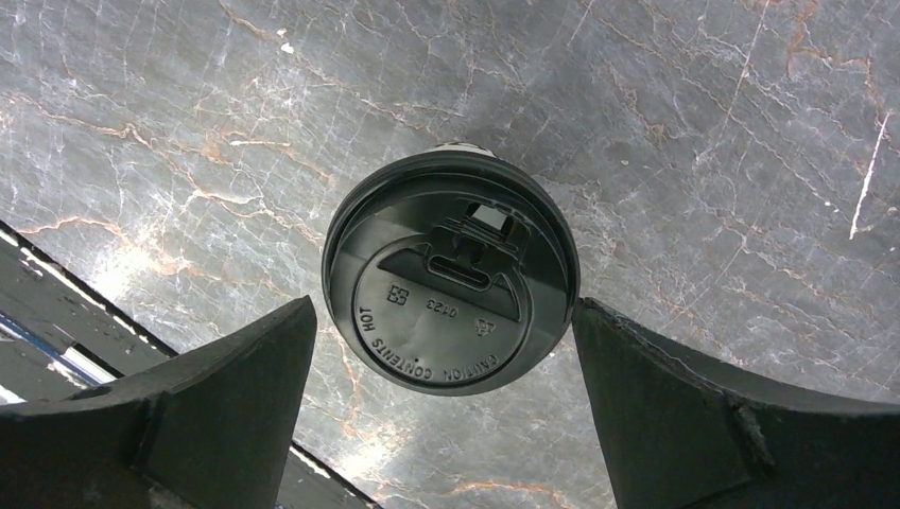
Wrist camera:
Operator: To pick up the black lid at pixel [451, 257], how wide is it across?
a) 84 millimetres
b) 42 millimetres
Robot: a
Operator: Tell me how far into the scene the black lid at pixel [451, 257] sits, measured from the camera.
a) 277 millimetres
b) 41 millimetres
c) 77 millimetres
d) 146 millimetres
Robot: d
